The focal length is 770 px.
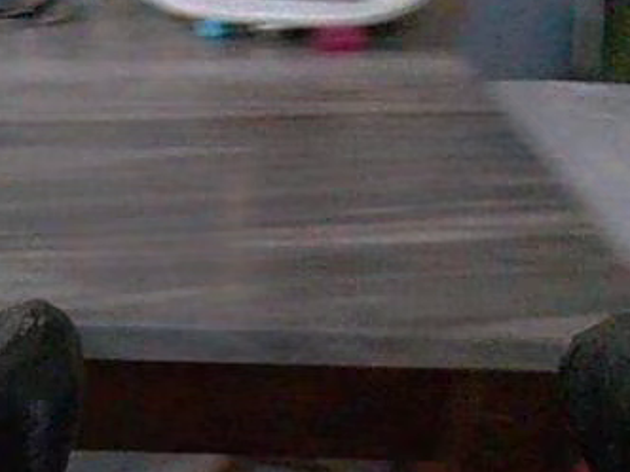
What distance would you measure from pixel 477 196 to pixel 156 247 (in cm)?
15.3

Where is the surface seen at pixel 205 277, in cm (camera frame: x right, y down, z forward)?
(-4.1, 1.6, 28.1)

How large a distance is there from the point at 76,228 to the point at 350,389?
0.424ft

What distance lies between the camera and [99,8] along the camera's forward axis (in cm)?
64.7

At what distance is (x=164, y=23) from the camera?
2.029 feet

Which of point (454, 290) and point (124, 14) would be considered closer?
point (454, 290)

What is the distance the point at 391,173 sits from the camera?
38.1cm

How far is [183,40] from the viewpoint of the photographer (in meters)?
0.58

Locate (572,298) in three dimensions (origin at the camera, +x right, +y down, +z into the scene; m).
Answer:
(0.093, 0.023, 0.285)

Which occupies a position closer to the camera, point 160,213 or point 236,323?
point 236,323

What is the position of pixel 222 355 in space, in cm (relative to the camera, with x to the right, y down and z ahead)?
(-3.2, 4.1, 25.8)

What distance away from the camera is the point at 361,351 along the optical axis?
0.26 meters

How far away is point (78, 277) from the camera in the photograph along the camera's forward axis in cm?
27.5

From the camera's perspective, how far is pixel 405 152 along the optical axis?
1.340ft

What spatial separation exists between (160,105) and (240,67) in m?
0.10

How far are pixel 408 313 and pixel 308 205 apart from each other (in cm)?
9.0

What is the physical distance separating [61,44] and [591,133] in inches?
14.39

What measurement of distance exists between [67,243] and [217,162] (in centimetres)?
10.3

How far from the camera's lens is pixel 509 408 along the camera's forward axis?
0.30 m

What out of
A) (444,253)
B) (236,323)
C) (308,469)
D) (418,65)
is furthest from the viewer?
(308,469)

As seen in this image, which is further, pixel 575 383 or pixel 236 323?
pixel 236 323

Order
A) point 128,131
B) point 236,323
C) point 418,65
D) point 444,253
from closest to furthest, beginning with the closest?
point 236,323
point 444,253
point 128,131
point 418,65

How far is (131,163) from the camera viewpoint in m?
0.37
